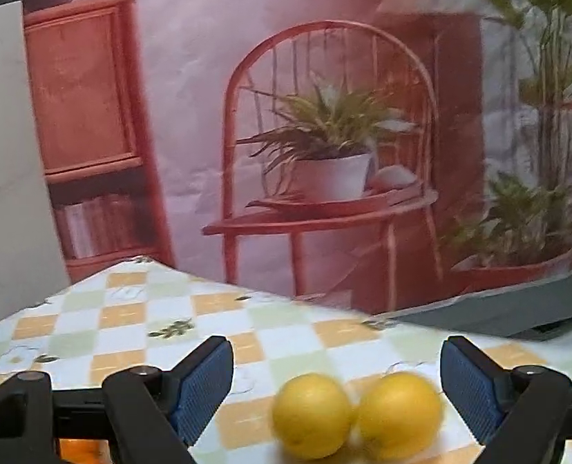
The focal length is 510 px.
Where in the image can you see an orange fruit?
(83, 458)

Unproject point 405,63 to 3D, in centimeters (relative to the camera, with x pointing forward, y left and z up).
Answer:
(91.3, -22.1, 31.9)

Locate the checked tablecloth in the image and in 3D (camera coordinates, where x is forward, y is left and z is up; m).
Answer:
(268, 317), at (0.533, 0.019, -0.089)

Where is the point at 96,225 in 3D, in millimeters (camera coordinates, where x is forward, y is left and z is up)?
(888, 345, 10)

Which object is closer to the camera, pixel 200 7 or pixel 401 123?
pixel 200 7

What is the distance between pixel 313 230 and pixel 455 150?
13.00 inches

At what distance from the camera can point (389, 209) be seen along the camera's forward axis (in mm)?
997

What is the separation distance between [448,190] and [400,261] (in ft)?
0.58

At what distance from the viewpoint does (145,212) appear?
90.0 cm

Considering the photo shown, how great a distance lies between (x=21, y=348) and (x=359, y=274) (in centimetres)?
68.7

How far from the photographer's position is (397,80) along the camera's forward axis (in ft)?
3.02

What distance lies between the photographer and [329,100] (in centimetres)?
91.0

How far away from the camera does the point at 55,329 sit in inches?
21.12

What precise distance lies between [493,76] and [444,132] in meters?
0.16

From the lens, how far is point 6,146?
43.04 inches

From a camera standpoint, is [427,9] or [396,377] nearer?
[396,377]

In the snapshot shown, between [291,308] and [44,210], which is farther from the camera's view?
[44,210]

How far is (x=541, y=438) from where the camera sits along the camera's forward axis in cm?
6.5

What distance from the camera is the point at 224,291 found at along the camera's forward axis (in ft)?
2.00
